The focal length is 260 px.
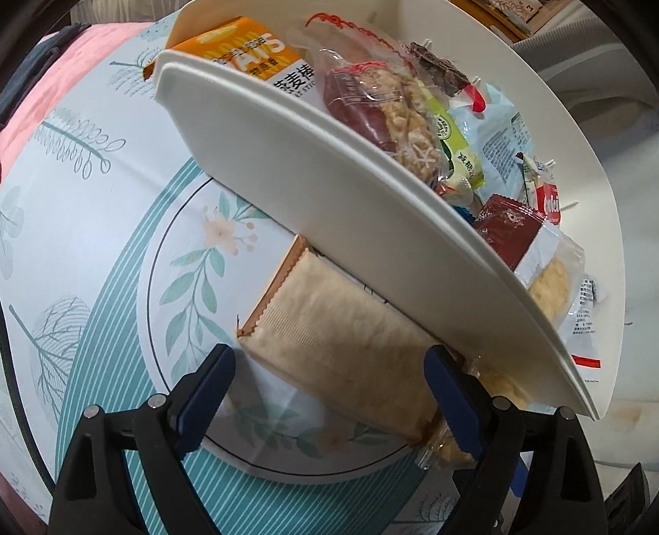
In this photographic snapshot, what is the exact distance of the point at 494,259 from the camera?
0.076 metres

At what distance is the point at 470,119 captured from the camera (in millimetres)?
179

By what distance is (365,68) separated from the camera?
3.91 inches

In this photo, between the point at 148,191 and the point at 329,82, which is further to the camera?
the point at 148,191

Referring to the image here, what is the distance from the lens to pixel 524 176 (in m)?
0.193

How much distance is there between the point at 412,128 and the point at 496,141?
0.156 meters

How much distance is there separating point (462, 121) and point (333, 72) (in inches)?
5.34

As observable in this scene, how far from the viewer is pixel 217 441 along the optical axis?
0.142m

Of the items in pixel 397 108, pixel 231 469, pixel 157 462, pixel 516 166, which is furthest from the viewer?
pixel 516 166

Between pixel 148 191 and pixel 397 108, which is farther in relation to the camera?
pixel 148 191

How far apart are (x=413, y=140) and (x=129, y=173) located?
21.7 cm

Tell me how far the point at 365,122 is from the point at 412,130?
21 mm

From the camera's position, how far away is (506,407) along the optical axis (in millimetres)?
63

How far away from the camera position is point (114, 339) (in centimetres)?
13.9

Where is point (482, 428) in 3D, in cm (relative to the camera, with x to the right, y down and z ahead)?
(4.8, 4.9, 5.9)

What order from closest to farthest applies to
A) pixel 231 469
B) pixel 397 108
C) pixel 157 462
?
pixel 157 462, pixel 397 108, pixel 231 469

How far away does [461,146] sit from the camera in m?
0.155

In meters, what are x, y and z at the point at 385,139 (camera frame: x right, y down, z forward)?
(0.022, -0.050, 0.093)

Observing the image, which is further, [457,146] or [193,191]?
[193,191]

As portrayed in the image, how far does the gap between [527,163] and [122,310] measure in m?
0.378

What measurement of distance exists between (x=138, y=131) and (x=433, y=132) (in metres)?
0.244

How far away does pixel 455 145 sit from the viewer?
0.501ft

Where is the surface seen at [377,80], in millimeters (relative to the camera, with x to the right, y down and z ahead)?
(22, -86, 97)
